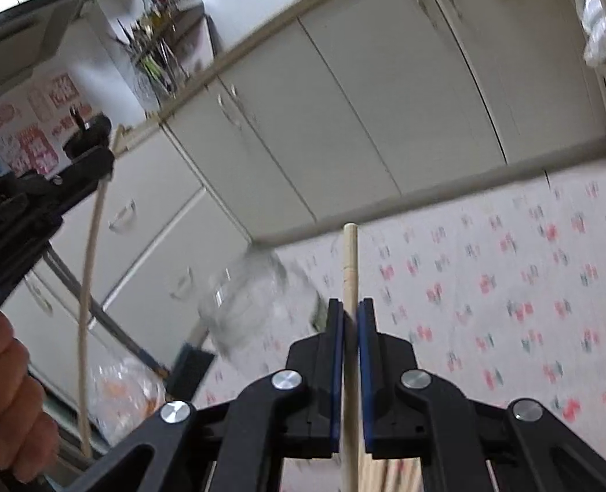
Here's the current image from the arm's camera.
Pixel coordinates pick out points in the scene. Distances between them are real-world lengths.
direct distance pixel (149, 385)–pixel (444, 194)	1.037 metres
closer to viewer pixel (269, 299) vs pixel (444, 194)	Pixel (269, 299)
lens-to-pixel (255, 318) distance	0.213 metres
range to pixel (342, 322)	0.112 metres
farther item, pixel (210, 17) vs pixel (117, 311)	Pixel (210, 17)
